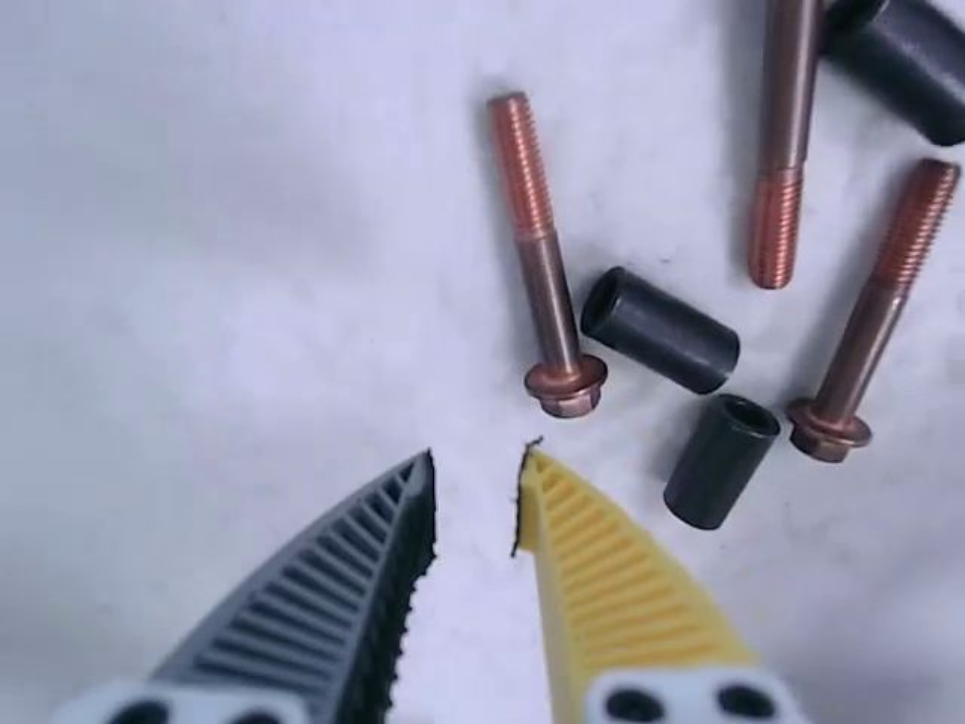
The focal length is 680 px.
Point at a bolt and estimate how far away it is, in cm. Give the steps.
Pixel: (543, 257)
Opposite edges: (525, 95), (571, 416)
Apparent size = √((571 − 525)² + (416 − 95)²) = 324 px
Physical size ≈ 7.3 cm
Depth = focal length × physical size ÷ apparent size = 680 × 7.3 ÷ 324 = 15.3 cm
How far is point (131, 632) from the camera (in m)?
0.222
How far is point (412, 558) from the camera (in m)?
0.108
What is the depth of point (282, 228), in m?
0.158
